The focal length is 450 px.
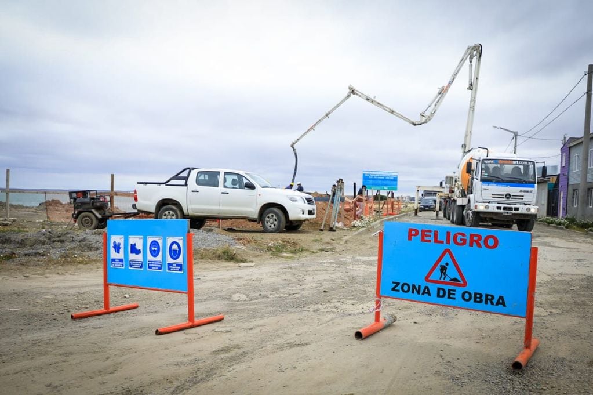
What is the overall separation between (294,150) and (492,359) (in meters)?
21.8

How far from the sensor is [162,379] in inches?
145

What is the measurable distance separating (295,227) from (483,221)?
8022 mm

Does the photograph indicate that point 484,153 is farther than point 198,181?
Yes

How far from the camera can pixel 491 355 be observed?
4.25 metres

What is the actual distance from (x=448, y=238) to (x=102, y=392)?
137 inches

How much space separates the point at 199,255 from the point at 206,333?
573 cm

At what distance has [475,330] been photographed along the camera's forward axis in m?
5.04

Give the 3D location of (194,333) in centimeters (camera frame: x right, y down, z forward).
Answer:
(-113, 150, 491)

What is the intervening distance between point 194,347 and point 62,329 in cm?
182

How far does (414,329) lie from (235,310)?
233 centimetres

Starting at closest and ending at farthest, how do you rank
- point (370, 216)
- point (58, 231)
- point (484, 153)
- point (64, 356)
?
point (64, 356), point (58, 231), point (484, 153), point (370, 216)

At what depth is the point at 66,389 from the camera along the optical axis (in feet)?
11.5

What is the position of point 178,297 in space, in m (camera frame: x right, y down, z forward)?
(-1.83, 1.54, 6.89)

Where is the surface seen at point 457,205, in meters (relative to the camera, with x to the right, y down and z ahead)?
(8.01, 0.38, 22.22)

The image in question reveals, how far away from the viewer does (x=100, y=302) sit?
6.57 meters

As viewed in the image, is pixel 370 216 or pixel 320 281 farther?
pixel 370 216

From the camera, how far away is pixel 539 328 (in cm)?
513

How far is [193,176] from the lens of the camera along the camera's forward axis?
1512 cm

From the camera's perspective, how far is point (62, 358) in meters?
4.18

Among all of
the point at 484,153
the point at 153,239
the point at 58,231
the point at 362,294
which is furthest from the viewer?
the point at 484,153

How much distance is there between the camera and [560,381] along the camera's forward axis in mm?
3699

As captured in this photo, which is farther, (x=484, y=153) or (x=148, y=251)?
(x=484, y=153)
